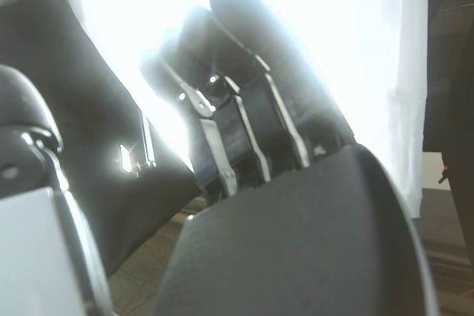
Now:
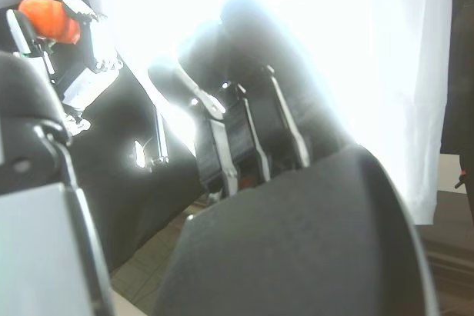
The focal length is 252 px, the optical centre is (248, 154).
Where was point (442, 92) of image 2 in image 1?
[422, 85]
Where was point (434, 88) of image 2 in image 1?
[414, 81]
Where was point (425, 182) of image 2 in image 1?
[410, 175]
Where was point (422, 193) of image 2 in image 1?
[408, 186]
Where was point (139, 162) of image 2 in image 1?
[125, 167]
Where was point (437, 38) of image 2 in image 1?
[415, 33]
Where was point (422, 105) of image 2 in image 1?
[403, 99]
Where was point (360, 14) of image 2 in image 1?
[341, 11]
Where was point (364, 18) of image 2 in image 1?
[345, 15]
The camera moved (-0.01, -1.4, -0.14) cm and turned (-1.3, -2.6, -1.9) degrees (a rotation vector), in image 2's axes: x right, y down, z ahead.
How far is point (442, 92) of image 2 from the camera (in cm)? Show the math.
In image 1: (422, 85)
Lens distortion: small
With the camera's turn undone = (422, 85) rotated by (1.3, 2.6, 1.9) degrees = (443, 83)
Shift in y = 83 − 92 = -9 px, too small to triangulate
Depth by eye ≈ 40.3 cm
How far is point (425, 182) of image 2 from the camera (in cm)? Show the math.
In image 1: (410, 175)
Lens distortion: small
With the camera's turn undone = (410, 175) rotated by (1.3, 2.6, 1.9) degrees = (426, 176)
Shift in y = 176 − 182 = -6 px, too small to triangulate
Depth by eye ≈ 52.3 cm
